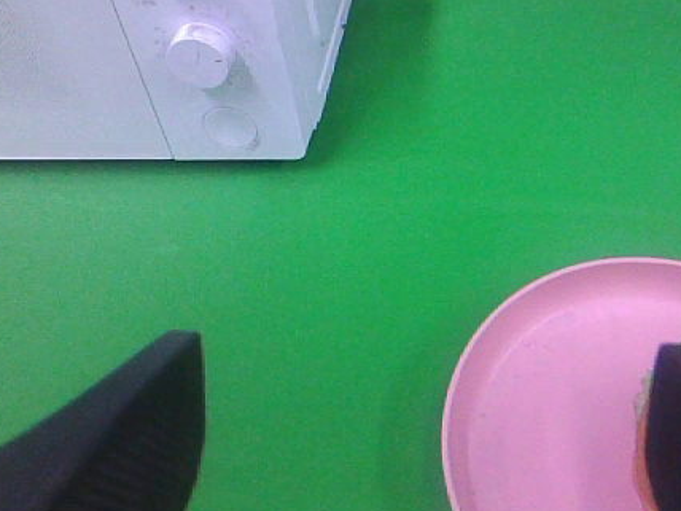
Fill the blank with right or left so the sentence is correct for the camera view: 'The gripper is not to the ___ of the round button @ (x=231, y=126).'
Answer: left
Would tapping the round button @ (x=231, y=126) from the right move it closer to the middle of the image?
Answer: no
